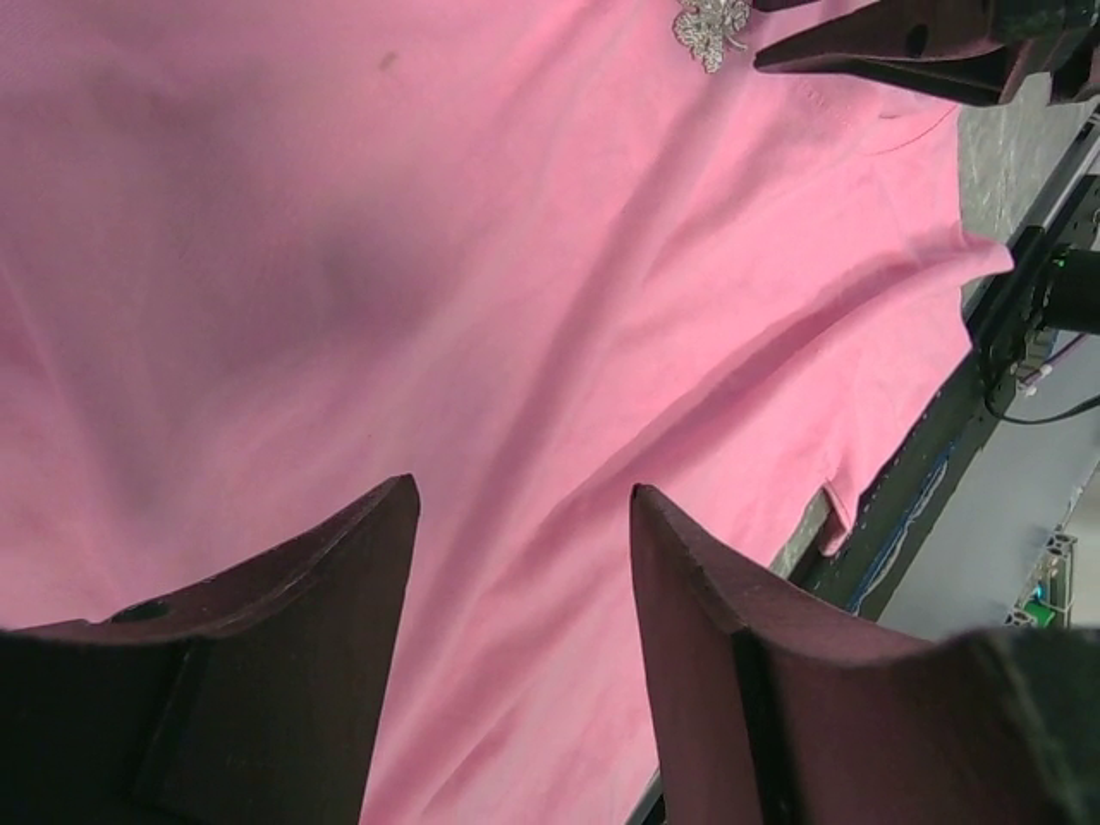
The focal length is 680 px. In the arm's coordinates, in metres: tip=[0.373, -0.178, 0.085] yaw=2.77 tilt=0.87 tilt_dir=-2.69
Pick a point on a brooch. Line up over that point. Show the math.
Brooch: at (708, 24)
Going straight down, the gripper lands at: (386, 423)
Gap right in the picture ≈ 0.129 m
Gap up in the picture ≈ 0.126 m
Picture right, in the arm's axes = (cos(yaw), sin(yaw)) = (cos(2.77), sin(2.77)) = (-0.932, 0.363)
Picture up, in the arm's axes = (-sin(yaw), cos(yaw)) = (-0.363, -0.932)
Move = gap right · picture right + gap up · picture up = 0.129 · (-0.932, 0.363) + 0.126 · (-0.363, -0.932) = (-0.166, -0.071) m
Target = tip + move = (0.373, -0.178) + (-0.166, -0.071) = (0.207, -0.249) m
Length of the move = √((-0.166)² + (-0.071)²) = 0.181 m
Lined up already (within 0.02 m)? 0.181 ≥ 0.02, so no
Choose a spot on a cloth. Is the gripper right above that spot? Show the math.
Cloth: at (330, 248)
Going straight down, the gripper lands at: (386, 423)
Gap right in the picture ≈ -0.014 m
Gap up in the picture ≈ 0.052 m
Picture right, in the arm's axes = (cos(yaw), sin(yaw)) = (cos(2.77), sin(2.77)) = (-0.932, 0.363)
Picture up, in the arm's axes = (-sin(yaw), cos(yaw)) = (-0.363, -0.932)
Move = gap right · picture right + gap up · picture up = -0.014 · (-0.932, 0.363) + 0.052 · (-0.363, -0.932) = (-0.006, -0.054) m
Target = tip + move = (0.373, -0.178) + (-0.006, -0.054) = (0.367, -0.232) m
Length of the move = √((-0.006)² + (-0.054)²) = 0.054 m
Lined up (within 0.02 m)? 0.054 ≥ 0.02, so no
